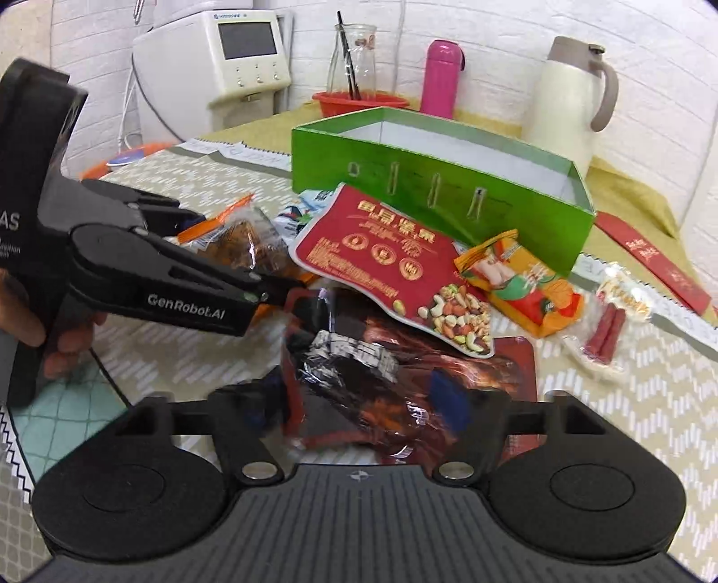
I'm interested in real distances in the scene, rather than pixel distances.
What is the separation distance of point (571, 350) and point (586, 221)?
3.86 inches

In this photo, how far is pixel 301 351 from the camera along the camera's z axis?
0.434 ft

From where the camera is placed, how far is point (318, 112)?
668mm

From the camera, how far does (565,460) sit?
0.052 metres

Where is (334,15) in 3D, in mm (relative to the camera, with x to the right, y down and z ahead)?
(-61, -636, 575)

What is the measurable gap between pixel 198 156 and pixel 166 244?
0.382 metres

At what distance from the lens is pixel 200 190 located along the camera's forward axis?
334 millimetres

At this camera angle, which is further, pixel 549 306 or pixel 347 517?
pixel 549 306

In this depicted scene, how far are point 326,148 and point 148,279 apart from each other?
0.227m

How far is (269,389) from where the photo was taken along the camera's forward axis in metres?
0.103

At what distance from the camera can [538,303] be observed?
198 millimetres

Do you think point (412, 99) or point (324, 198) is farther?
point (412, 99)

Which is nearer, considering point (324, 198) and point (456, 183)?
point (456, 183)

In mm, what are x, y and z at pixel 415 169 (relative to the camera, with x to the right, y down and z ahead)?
(45, -99, 256)

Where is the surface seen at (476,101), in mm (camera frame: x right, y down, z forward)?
(228, -375, 557)

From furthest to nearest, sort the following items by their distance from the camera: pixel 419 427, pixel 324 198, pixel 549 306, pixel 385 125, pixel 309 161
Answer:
pixel 385 125 → pixel 309 161 → pixel 324 198 → pixel 549 306 → pixel 419 427

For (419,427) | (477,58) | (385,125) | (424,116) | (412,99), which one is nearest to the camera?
(419,427)

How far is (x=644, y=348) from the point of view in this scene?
0.195m

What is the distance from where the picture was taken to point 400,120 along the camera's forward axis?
1.424 feet

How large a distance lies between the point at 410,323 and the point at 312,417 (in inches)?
3.11

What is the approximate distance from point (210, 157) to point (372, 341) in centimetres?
40.2

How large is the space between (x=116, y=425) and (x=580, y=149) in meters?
0.594

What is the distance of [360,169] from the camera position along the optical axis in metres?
0.282
